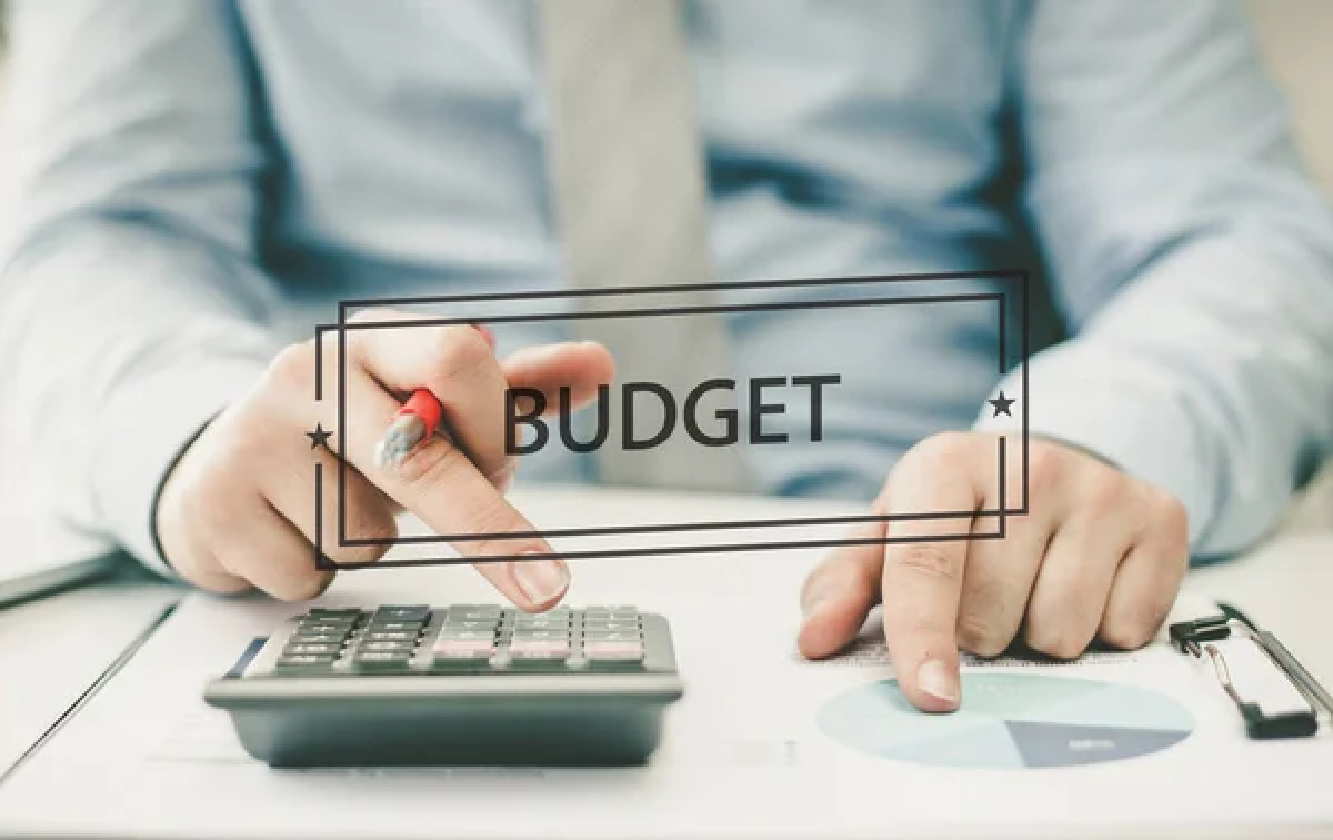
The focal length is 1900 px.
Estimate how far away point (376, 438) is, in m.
0.519
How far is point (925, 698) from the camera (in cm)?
50.7
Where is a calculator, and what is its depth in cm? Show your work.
Position in the image: (454, 685)
Edge pixels: (205, 694), (676, 681)
Size in the image = √((676 − 205)² + (694 − 681)²) = 471 px
True size ≈ 11.7 cm
Depth = focal length × true size / size in the image = 1900 × 11.7 / 471 = 47.2 cm
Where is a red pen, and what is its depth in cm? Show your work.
Position in the image: (414, 421)
Edge pixels: (378, 465), (487, 330)
Size in the image = √((487 − 378)² + (465 − 330)²) = 174 px
True size ≈ 4.6 cm
Depth = focal length × true size / size in the image = 1900 × 4.6 / 174 = 50.2 cm
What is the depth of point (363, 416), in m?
0.518
